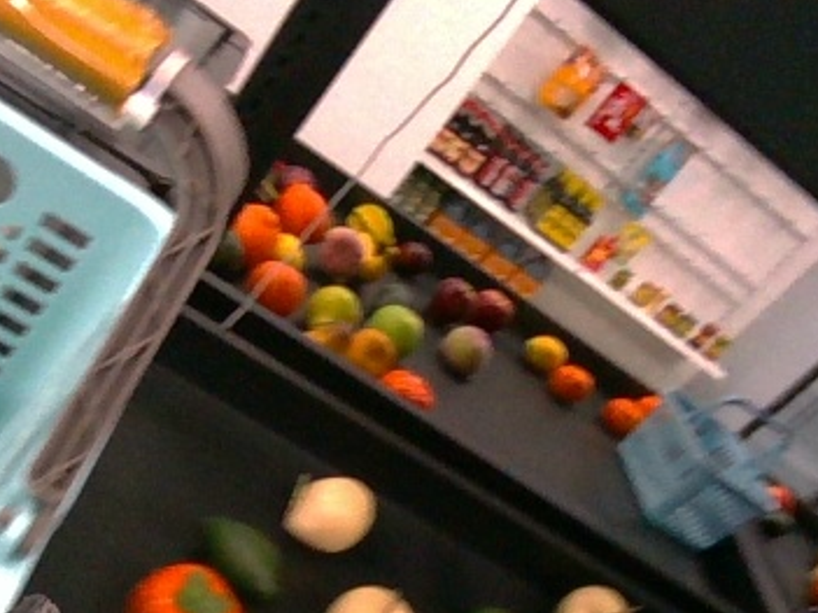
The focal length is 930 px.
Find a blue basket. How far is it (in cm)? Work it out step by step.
Pixel: (697, 478)
Edges: (652, 416), (761, 514)
Size in the image = √((761 - 652)² + (514 - 416)²) = 147 px
True size ≈ 27.1 cm
Depth = focal length · true size / size in the image = 930 · 27.1 / 147 = 171.4 cm
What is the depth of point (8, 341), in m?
0.50
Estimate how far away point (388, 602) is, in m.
0.86
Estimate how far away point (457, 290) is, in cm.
169.3
